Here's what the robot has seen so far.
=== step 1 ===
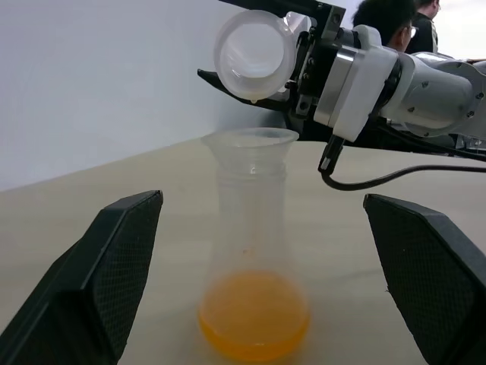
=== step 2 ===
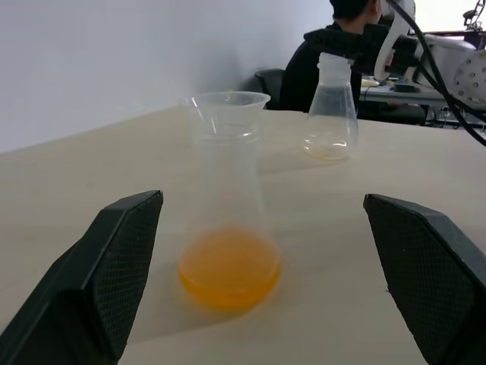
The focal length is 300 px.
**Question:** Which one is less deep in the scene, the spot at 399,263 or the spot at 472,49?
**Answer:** the spot at 399,263

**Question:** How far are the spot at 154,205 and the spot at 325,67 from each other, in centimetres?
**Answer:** roughly 43.1 cm

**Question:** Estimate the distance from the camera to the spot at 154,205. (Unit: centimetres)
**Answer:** roughly 9.4 cm

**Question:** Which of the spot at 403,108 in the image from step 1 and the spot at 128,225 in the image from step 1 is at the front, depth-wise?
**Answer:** the spot at 128,225 in the image from step 1

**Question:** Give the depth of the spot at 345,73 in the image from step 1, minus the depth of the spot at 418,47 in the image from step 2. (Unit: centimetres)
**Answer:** -16.5 cm

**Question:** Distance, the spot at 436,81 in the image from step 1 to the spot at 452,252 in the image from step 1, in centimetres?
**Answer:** roughly 17.9 cm

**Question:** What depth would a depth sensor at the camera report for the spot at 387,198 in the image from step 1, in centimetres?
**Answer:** roughly 9.3 cm

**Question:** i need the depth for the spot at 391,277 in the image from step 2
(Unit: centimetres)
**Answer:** roughly 8.1 cm

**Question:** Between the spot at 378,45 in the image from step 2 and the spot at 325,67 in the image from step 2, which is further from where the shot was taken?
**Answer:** the spot at 325,67 in the image from step 2

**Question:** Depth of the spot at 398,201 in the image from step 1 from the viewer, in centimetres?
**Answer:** roughly 9.0 cm

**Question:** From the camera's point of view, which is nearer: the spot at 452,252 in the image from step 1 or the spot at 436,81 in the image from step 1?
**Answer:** the spot at 452,252 in the image from step 1

